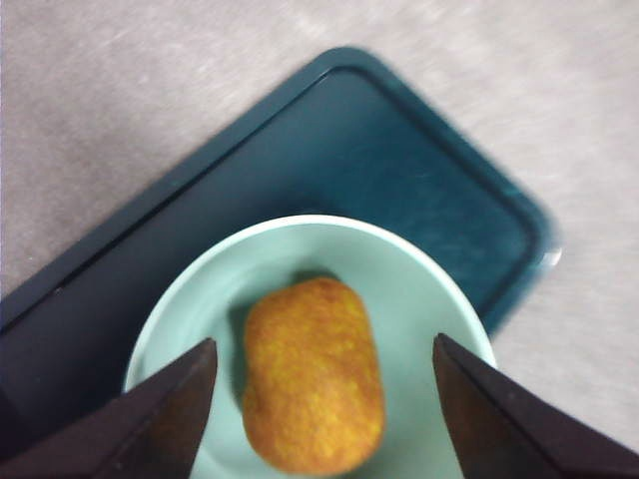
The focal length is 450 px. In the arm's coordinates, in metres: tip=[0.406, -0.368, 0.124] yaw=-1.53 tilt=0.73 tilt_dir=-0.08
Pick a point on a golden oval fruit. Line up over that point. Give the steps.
Golden oval fruit: at (315, 374)
Spot straight below the gripper: (317, 364)
Gap right in the picture ≈ 0.000 m
Gap up in the picture ≈ -0.004 m
Picture right, in the arm's axes = (cos(yaw), sin(yaw)) = (cos(-1.53), sin(-1.53)) = (0.041, -0.999)
Picture up, in the arm's axes = (-sin(yaw), cos(yaw)) = (0.999, 0.041)
Move = gap right * picture right + gap up * picture up = 0.000 * (0.041, -0.999) + (-0.004) * (0.999, 0.041) = (-0.004, 0.000) m
Goal = tip + move = (0.406, -0.368) + (-0.004, 0.000) = (0.402, -0.368) m
Distance to move = sqrt((-0.004)^2 + 0.000^2) = 0.004 m
Already lined up (within 0.02 m)? 0.004 < 0.02, so yes
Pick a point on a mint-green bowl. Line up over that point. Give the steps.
Mint-green bowl: at (419, 289)
Spot straight below the gripper: (317, 364)
Gap right in the picture ≈ 0.040 m
Gap up in the picture ≈ 0.028 m
Picture right, in the arm's axes = (cos(yaw), sin(yaw)) = (cos(-1.53), sin(-1.53)) = (0.041, -0.999)
Picture up, in the arm's axes = (-sin(yaw), cos(yaw)) = (0.999, 0.041)
Move = gap right * picture right + gap up * picture up = 0.040 * (0.041, -0.999) + 0.028 * (0.999, 0.041) = (0.030, -0.039) m
Goal = tip + move = (0.406, -0.368) + (0.030, -0.039) = (0.436, -0.407) m
Distance to move = sqrt(0.030^2 + (-0.039)^2) = 0.049 m
Already lined up (within 0.02 m)? 0.049 >= 0.02, so no
